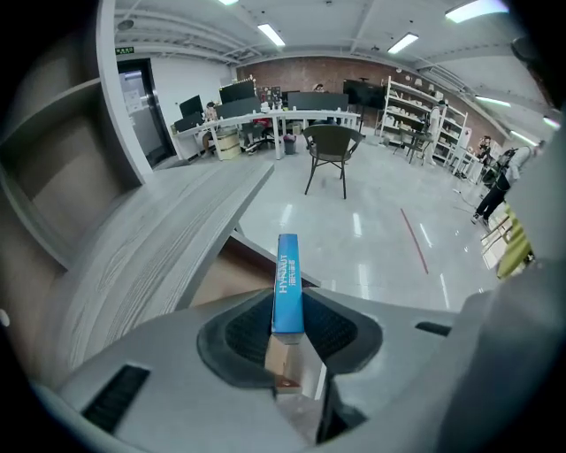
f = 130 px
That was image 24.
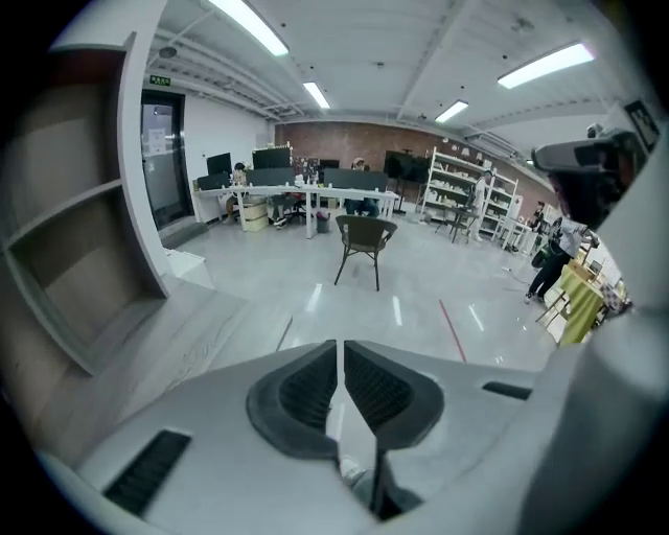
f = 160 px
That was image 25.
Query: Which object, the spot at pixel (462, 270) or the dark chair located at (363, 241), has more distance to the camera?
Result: The spot at pixel (462, 270).
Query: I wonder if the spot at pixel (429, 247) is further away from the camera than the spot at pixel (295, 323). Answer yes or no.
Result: Yes.
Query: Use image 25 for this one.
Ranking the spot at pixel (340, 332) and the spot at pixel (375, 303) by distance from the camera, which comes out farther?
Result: The spot at pixel (375, 303).
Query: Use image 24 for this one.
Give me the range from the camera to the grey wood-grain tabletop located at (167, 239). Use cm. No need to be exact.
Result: About 10 centimeters.
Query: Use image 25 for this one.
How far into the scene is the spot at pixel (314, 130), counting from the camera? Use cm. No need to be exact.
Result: About 366 centimeters.
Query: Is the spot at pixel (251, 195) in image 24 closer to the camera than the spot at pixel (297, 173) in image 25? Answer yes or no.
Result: Yes.
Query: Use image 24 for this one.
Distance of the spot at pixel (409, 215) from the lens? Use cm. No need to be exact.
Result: About 106 centimeters.
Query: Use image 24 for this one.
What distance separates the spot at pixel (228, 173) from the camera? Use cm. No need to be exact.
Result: About 18 centimeters.
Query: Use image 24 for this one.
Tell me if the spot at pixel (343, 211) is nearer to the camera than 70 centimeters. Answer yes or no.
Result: No.
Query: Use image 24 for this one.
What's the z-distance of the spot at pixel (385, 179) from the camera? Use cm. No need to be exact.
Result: About 155 centimeters.
